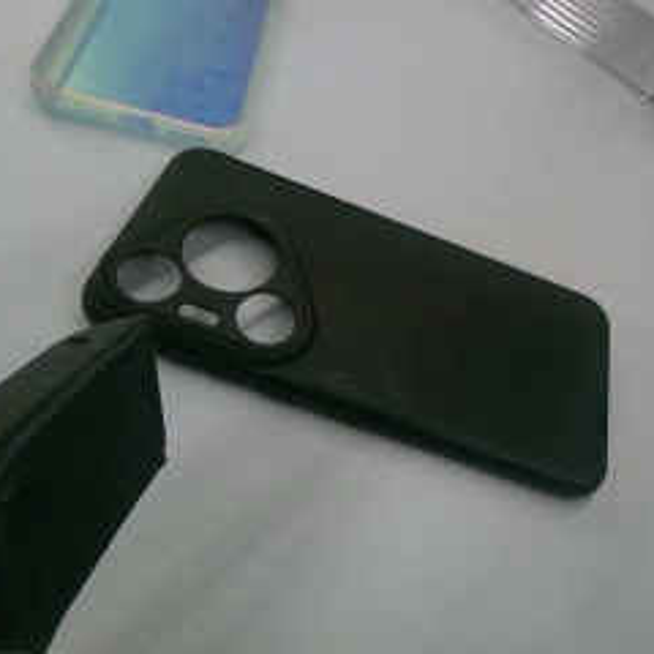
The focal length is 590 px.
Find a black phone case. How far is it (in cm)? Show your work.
Position in the image: (442, 350)
Edges: (126, 227), (606, 415)
Size in the image = sqrt((606 - 126)**2 + (415 - 227)**2) = 516 px
Real size ~ 16.2 cm
Distance from the camera = focal length * real size / size in the image = 590 * 16.2 / 516 = 18.5 cm
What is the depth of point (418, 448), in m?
0.179
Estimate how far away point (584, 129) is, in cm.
29.3
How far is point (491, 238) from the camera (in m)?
0.235
